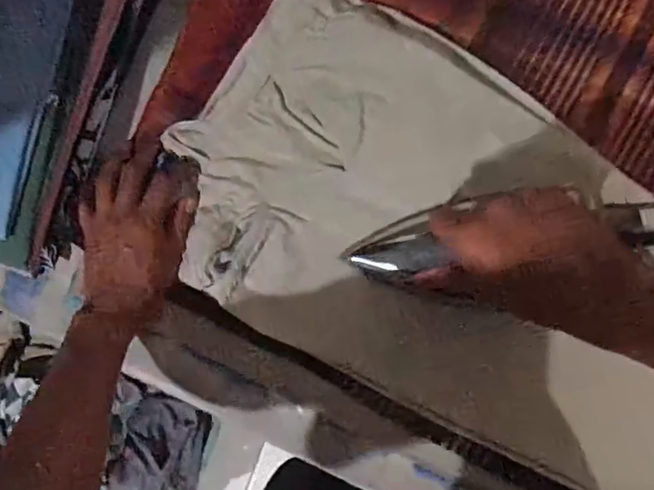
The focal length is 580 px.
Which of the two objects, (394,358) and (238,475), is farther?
(238,475)

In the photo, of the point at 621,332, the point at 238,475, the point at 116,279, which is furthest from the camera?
the point at 238,475

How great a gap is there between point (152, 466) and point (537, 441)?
736 millimetres

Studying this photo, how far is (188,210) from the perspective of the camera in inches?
20.91

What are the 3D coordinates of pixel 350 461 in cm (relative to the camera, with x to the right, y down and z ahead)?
(2.0, 20.3, 53.4)

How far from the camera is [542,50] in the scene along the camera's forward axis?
57.3 cm

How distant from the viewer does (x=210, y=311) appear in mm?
527

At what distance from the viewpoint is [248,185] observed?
545 mm

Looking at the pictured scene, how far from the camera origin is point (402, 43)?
1.778 ft

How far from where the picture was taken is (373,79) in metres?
0.541

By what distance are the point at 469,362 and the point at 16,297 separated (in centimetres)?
43.7

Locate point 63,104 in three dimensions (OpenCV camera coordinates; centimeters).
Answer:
(-23.4, -12.5, 48.9)

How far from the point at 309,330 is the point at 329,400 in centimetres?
6.9

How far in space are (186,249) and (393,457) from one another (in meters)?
0.270

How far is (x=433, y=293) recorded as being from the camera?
529 millimetres

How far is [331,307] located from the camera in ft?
1.753

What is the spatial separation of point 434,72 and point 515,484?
37.0 cm

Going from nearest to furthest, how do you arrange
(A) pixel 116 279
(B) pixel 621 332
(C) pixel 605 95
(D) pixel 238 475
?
(B) pixel 621 332 → (A) pixel 116 279 → (C) pixel 605 95 → (D) pixel 238 475

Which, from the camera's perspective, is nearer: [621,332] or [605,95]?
[621,332]

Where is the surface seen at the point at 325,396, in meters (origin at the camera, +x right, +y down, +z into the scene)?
(-0.003, 0.143, 0.535)

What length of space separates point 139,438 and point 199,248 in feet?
2.206

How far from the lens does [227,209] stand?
53.8 cm
